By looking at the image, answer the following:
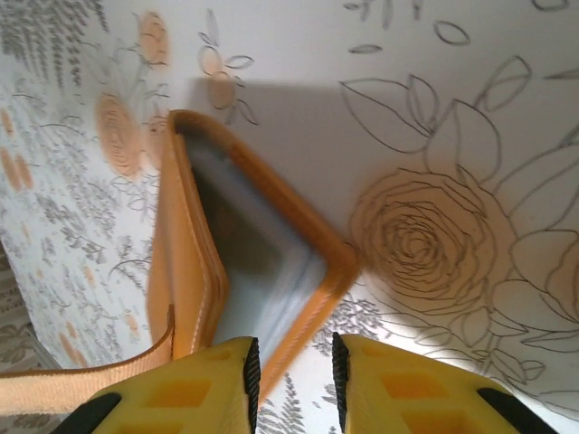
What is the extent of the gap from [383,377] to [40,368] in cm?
67.3

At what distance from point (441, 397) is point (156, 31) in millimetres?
139

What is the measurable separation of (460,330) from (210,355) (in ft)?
0.202

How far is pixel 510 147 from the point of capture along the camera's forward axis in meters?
0.069

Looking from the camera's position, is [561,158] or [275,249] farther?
[275,249]

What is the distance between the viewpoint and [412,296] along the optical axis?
0.094m

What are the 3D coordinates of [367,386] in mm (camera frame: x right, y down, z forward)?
(14, 32, 66)

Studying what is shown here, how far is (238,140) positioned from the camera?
11.7 cm

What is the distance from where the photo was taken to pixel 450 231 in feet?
0.270

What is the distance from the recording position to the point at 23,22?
19.3 cm

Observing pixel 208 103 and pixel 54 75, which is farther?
pixel 54 75

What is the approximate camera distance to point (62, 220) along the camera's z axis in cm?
25.8

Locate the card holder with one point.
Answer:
[249,262]

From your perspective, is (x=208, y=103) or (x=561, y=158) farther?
(x=208, y=103)

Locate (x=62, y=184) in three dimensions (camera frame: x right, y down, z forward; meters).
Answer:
(-0.154, -0.021, 0.235)

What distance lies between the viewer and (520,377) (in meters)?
0.082

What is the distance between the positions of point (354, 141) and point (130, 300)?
0.191m

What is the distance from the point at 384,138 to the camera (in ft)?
0.280
